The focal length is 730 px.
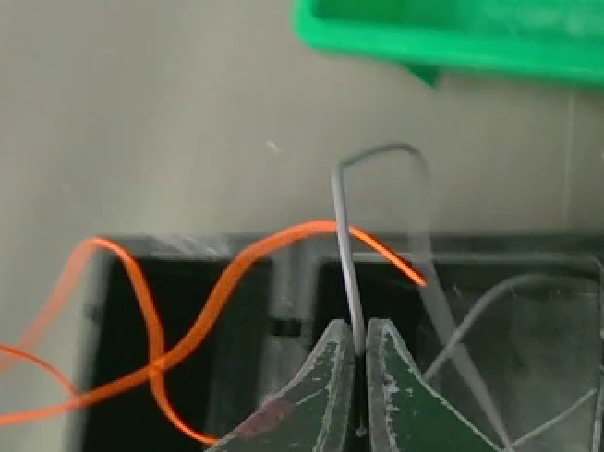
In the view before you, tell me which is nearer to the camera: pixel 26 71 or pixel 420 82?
pixel 420 82

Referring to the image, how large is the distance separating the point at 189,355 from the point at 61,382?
0.14m

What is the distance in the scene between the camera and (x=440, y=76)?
13.19 inches

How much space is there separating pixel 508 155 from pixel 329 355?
0.688 ft

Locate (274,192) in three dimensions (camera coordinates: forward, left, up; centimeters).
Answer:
(38.7, 1.4, 1.7)

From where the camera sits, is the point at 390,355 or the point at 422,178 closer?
the point at 390,355

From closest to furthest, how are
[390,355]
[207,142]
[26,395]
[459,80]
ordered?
[390,355] < [459,80] < [207,142] < [26,395]

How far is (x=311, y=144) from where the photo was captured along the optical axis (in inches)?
14.88

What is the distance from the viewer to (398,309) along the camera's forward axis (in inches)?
11.70

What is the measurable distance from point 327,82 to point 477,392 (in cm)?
17.8

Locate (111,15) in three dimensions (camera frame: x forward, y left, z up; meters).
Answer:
(0.517, 0.130, 0.145)

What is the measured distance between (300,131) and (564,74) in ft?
0.57

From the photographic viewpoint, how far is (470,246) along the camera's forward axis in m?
0.22

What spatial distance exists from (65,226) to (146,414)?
0.19 meters

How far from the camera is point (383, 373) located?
0.11 meters

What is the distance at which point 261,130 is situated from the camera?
1.321 feet

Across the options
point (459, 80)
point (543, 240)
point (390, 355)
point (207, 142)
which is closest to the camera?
point (390, 355)

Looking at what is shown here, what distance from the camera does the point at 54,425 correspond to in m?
0.47

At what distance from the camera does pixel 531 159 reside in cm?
29.8

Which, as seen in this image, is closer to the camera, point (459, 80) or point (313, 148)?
point (459, 80)

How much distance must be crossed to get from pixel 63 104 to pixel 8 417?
0.713ft

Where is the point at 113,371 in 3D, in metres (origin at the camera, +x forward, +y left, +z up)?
(0.339, 0.085, -0.067)

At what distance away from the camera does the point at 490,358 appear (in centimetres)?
29.0
